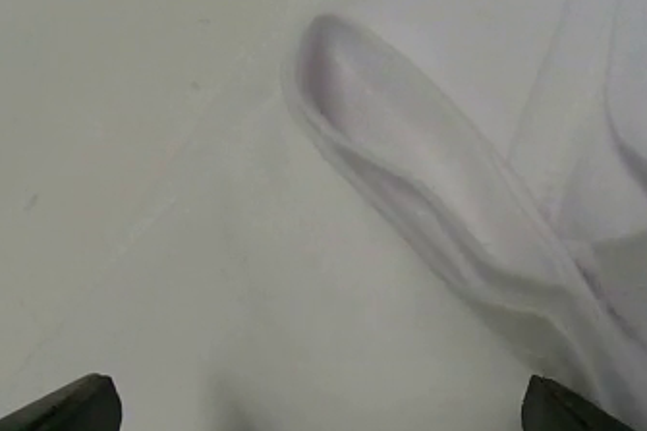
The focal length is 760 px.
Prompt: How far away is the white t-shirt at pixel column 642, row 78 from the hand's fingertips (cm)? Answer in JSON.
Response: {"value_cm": 9.4}

